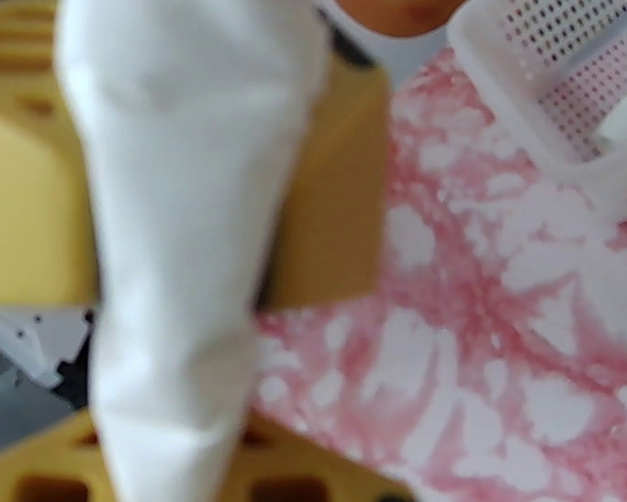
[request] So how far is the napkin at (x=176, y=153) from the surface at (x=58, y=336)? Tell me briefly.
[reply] Just about 40.6 cm.
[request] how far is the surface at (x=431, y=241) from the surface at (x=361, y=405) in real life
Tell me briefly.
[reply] ~15.3 cm
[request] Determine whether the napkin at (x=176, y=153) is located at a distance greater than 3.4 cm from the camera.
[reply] yes
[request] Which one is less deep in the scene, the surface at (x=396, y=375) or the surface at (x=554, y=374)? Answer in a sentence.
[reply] It looks like the surface at (x=554, y=374) is nearer.
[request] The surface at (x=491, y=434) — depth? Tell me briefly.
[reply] Maybe 37.7 cm.
